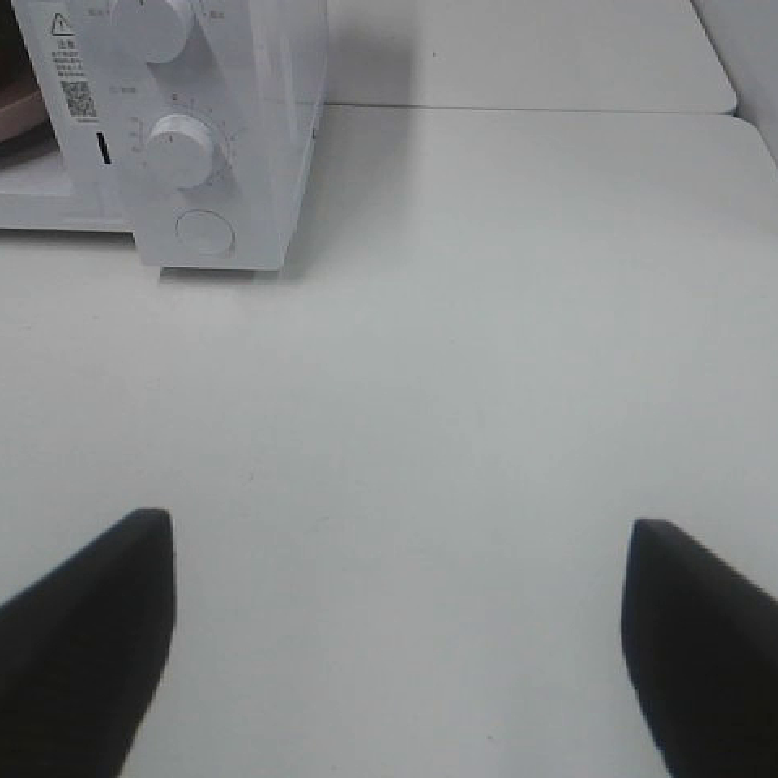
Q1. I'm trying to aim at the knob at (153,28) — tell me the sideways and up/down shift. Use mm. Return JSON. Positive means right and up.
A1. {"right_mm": -116, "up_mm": 81}

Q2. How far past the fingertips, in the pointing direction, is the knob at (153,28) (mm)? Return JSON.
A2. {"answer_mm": 329}

